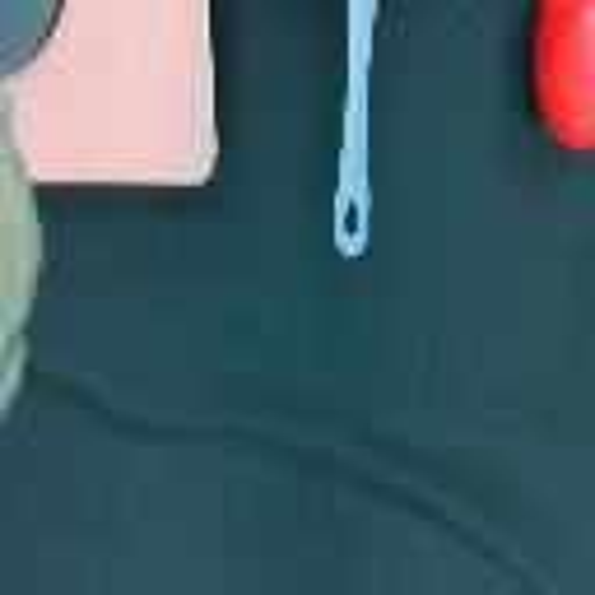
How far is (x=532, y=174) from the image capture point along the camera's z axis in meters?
0.314

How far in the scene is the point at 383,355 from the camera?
34.5cm

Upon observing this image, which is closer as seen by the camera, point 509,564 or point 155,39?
point 155,39

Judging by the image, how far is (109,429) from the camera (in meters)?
0.355

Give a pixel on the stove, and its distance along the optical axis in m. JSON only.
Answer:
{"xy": [118, 95], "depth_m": 0.273}

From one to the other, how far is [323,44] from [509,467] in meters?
0.234

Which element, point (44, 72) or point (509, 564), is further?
point (509, 564)

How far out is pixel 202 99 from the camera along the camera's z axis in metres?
0.274

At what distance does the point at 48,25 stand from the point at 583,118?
0.256 m

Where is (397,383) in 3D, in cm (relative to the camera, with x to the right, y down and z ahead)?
(6.3, 3.7, 35.1)

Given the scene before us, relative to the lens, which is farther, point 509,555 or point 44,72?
point 509,555

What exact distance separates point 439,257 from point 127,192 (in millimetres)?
177

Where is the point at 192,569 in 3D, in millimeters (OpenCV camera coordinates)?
(-71, 137, 390)

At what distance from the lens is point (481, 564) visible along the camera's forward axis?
39.7 cm

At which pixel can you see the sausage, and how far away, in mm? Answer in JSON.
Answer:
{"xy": [569, 72], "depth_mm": 269}

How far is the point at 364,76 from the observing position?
255 millimetres

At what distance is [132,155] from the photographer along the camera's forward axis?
0.280 meters

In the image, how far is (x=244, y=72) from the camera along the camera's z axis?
292 millimetres

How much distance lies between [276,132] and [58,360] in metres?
0.166
